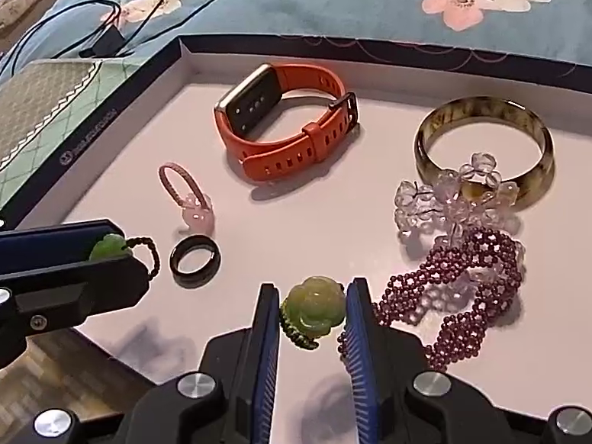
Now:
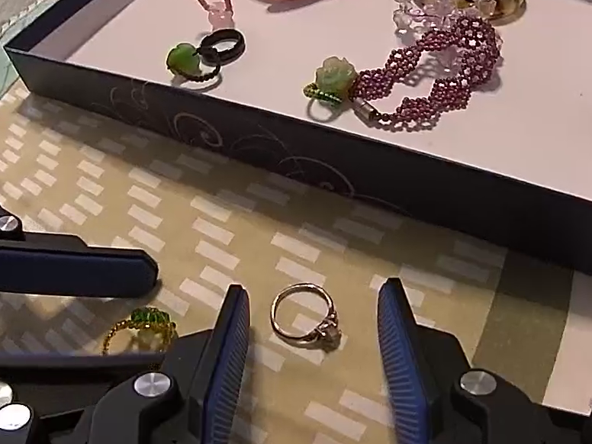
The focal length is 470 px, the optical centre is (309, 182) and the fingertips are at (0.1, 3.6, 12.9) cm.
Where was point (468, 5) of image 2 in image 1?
[484, 197]
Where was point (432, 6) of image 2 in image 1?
[441, 205]
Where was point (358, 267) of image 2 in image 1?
out of view
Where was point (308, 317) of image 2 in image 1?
out of view
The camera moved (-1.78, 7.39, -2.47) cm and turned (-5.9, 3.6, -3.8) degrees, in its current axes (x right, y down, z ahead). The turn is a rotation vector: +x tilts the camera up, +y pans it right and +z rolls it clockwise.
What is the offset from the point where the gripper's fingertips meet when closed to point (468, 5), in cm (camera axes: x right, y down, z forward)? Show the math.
In image 1: (484, 197)
Lens distortion: too large to triangulate
Estimated depth ~ 19.0 cm
Right of the camera ~ 7.1 cm
Down from the camera ~ -7.9 cm
From the fingertips = (right, down, depth) - fingertips = (7.1, -7.9, 19.0) - (0.1, 3.6, 12.9) = (7.0, -11.5, 6.1) cm
If I closed now, would that point be between the fingertips? no
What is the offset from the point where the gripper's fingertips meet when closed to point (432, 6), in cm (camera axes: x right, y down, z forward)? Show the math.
In image 1: (441, 205)
Lens distortion: too large to triangulate
Estimated depth ~ 19.3 cm
Right of the camera ~ 5.5 cm
Down from the camera ~ -7.8 cm
From the fingertips = (right, down, depth) - fingertips = (5.5, -7.8, 19.3) - (0.1, 3.6, 12.9) = (5.4, -11.4, 6.4) cm
If I closed now, would that point be between the fingertips? no
